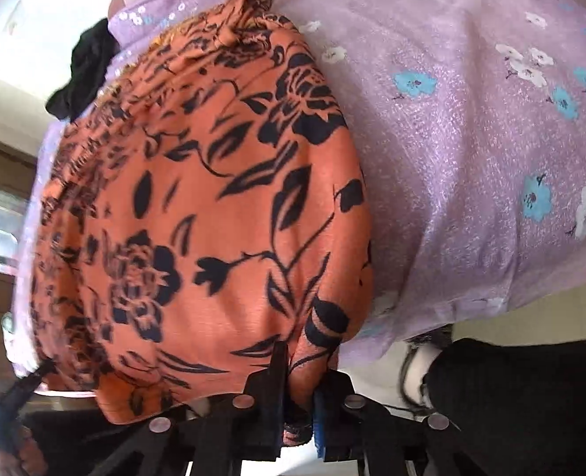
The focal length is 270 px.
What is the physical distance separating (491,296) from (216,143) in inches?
6.74

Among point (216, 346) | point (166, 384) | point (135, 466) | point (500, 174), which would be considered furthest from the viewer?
point (166, 384)

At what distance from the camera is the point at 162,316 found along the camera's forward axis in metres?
0.14

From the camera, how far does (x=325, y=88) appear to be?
0.399 ft

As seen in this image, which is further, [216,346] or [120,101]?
[120,101]

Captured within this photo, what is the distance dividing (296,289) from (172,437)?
75mm

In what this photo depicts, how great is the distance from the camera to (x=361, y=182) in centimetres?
10.1

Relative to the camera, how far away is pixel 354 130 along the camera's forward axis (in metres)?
0.12

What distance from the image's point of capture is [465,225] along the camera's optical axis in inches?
3.78

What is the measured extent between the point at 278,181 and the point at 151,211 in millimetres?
87

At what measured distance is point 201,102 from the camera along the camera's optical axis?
0.17 meters

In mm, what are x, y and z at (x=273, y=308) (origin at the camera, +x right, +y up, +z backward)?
(-8, -31, -116)

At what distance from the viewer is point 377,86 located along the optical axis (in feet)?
0.41

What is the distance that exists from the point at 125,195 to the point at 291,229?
13.5 cm

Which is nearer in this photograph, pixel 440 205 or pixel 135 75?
pixel 440 205

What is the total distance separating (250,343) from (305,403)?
1.79 inches

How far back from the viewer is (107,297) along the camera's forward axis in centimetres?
16.1

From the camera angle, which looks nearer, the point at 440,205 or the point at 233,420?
the point at 233,420

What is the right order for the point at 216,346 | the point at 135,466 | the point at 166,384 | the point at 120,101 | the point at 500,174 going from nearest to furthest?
the point at 135,466, the point at 500,174, the point at 216,346, the point at 166,384, the point at 120,101

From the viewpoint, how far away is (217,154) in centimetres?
14.3

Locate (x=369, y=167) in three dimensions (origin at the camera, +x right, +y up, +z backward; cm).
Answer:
(3.3, 3.1, -11.2)

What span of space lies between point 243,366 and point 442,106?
0.546 ft

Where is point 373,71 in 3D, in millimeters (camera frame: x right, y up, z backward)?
(44, 96, -128)
